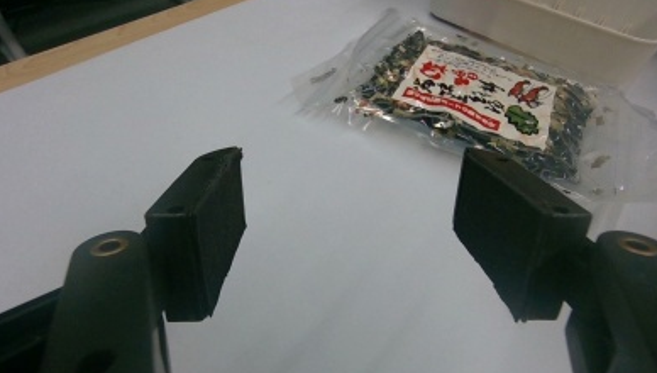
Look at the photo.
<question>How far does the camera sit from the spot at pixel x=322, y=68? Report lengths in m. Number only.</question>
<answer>0.337</answer>
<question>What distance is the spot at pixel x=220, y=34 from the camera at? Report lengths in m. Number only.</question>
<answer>0.368</answer>
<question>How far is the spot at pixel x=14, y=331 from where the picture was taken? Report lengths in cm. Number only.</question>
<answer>6.2</answer>
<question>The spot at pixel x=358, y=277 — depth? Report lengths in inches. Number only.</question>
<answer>8.2</answer>
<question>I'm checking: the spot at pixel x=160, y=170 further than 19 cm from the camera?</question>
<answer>Yes.</answer>
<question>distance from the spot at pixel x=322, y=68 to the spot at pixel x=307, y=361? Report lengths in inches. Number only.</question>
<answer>9.8</answer>
